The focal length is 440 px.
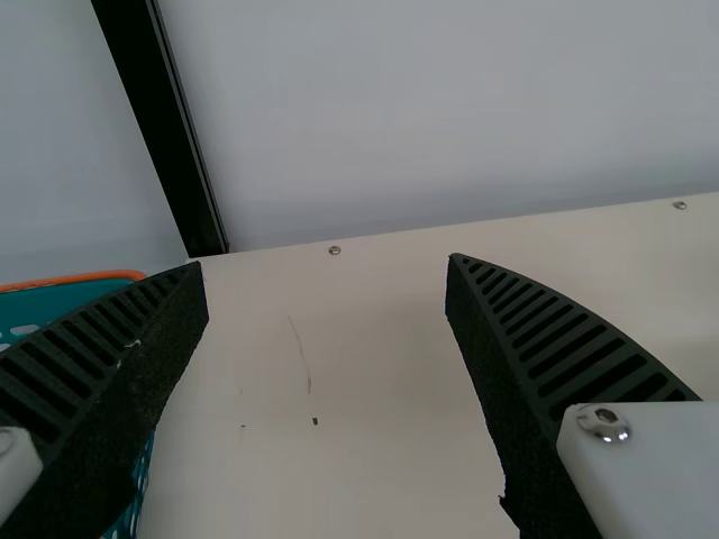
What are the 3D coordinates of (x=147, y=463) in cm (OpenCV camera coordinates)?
(-16.1, 15.3, 33.0)

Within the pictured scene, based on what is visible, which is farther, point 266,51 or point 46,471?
point 266,51

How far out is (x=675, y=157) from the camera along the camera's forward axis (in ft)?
1.858

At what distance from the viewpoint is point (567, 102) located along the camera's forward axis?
0.498m

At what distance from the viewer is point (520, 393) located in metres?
0.082

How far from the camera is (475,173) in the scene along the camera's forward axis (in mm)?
540

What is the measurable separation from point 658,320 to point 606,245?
0.108 m

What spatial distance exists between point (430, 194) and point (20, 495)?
1.704ft

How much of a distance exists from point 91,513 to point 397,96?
45.5 cm

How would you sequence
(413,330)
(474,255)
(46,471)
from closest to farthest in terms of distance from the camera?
(46,471)
(413,330)
(474,255)

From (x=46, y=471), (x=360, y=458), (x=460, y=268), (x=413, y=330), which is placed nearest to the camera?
(x=46, y=471)

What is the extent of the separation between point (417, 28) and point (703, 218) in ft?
1.355

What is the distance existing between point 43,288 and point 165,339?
1.227ft

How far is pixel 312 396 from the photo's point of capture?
0.369m

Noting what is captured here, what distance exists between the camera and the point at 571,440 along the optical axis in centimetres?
6.8

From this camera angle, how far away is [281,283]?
45.9 cm

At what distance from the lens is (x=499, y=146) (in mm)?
522

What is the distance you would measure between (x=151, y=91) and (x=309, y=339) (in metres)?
0.266

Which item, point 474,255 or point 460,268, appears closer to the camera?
point 460,268

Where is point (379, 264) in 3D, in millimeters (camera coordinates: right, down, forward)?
(21, 2, 478)

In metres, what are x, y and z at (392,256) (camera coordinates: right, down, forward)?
(0.037, -0.007, 0.486)

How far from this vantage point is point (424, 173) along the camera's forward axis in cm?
52.9

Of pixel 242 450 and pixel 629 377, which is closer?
pixel 629 377
